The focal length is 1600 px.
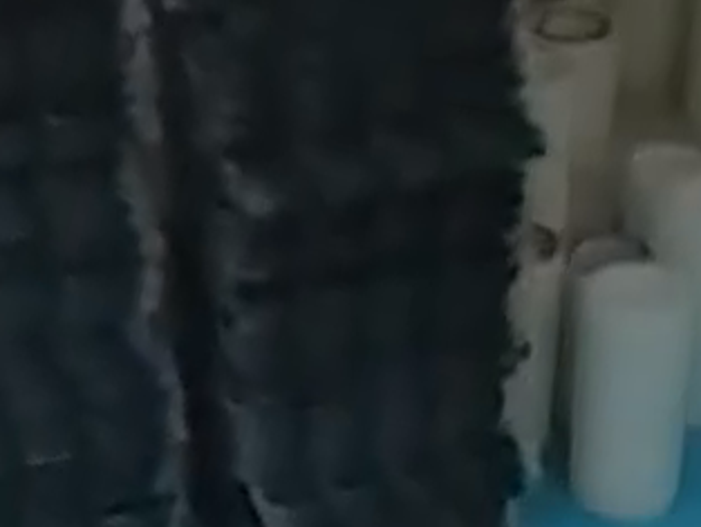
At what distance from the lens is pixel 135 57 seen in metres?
1.42

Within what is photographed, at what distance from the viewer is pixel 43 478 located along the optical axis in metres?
1.66

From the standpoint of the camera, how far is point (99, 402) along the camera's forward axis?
1.63 metres

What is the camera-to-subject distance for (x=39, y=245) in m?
1.49

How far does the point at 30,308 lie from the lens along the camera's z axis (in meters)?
1.56

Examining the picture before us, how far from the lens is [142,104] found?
1.48 meters

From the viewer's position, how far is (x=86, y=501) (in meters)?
1.67

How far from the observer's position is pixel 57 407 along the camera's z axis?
1636mm

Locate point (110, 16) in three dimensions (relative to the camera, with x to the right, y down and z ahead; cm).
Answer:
(-20.7, -21.3, 136.3)

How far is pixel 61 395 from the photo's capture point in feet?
5.35

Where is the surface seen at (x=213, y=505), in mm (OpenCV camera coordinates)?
(-148, 261, 1725)
